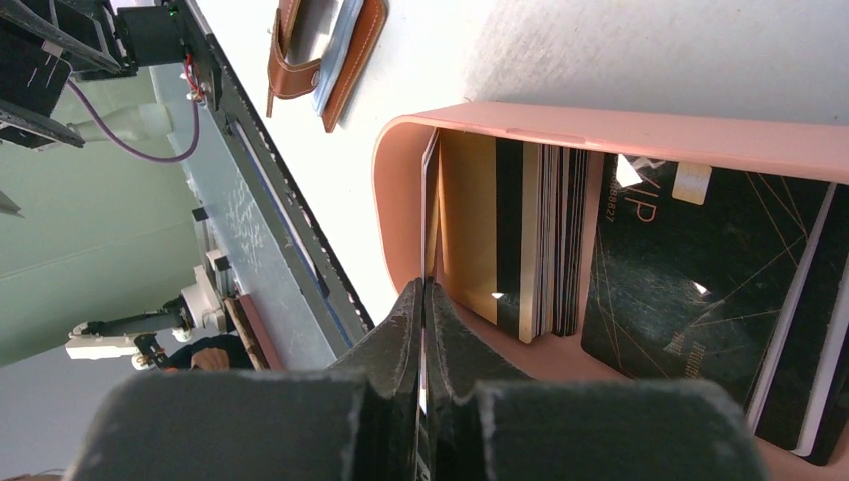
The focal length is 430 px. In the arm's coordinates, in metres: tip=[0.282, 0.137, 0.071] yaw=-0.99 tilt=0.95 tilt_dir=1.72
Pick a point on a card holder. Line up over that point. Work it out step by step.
Card holder: at (290, 72)
Going straight down, the gripper lands at: (505, 250)
Gap right in the picture: about -0.158 m
Gap up in the picture: about 0.046 m
Picture right, in the arm's axes = (cos(yaw), sin(yaw)) = (cos(-0.99), sin(-0.99)) = (0.549, -0.836)
Picture up, in the arm's axes = (-sin(yaw), cos(yaw)) = (0.836, 0.549)
Move = gap right * picture right + gap up * picture up = -0.158 * (0.549, -0.836) + 0.046 * (0.836, 0.549) = (-0.048, 0.157) m
New position = tip + move = (0.282, 0.137) + (-0.048, 0.157) = (0.234, 0.294) m
Distance to move = sqrt((-0.048)^2 + 0.157^2) = 0.164 m
Lined up already (within 0.02 m)? 0.164 >= 0.02, so no
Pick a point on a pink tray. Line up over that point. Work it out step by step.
Pink tray: at (782, 149)
Going straight down, the gripper lands at: (505, 250)
Gap right in the picture: about 0.075 m
Gap up in the picture: about 0.065 m
Picture right, in the arm's axes = (cos(yaw), sin(yaw)) = (cos(-0.99), sin(-0.99)) = (0.549, -0.836)
Picture up, in the arm's axes = (-sin(yaw), cos(yaw)) = (0.836, 0.549)
Move = gap right * picture right + gap up * picture up = 0.075 * (0.549, -0.836) + 0.065 * (0.836, 0.549) = (0.096, -0.027) m
New position = tip + move = (0.282, 0.137) + (0.096, -0.027) = (0.378, 0.110) m
Distance to move = sqrt(0.096^2 + (-0.027)^2) = 0.100 m
Lined up already (within 0.02 m)? 0.100 >= 0.02, so no
